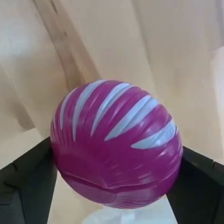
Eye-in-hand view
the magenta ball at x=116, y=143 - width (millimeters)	52
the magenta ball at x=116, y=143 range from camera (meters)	0.072
